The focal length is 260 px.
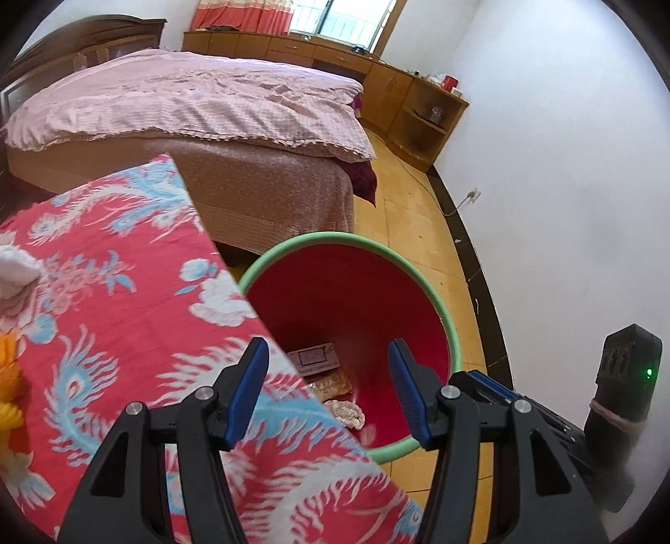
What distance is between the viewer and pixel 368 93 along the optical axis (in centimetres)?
218.6

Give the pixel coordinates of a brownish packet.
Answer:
(330, 384)

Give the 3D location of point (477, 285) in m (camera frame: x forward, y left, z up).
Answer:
(1.205, -0.764, -0.045)

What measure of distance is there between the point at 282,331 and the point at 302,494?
27.6 centimetres

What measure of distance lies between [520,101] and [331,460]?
6.108ft

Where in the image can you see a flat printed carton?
(314,358)

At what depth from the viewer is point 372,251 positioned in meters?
0.31

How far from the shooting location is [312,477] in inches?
4.85

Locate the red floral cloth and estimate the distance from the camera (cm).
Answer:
[125,317], 14.4 cm

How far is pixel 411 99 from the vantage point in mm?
1958

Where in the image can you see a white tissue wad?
(15, 268)

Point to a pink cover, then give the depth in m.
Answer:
(188, 96), 0.550 m

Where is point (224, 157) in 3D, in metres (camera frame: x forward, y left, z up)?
(0.543, 0.264, 0.293)

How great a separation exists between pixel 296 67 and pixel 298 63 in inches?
33.46

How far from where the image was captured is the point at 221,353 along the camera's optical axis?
0.16m

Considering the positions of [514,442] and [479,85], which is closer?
[514,442]

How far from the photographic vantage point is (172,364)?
14.0 centimetres

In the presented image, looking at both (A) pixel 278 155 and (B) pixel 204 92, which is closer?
(A) pixel 278 155

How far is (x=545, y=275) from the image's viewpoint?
79.0 centimetres

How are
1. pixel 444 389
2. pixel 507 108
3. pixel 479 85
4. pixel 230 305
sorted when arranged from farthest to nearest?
pixel 479 85 > pixel 507 108 > pixel 230 305 > pixel 444 389

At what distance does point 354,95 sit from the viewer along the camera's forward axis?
51.81 inches

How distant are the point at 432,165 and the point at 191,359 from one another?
2421 mm
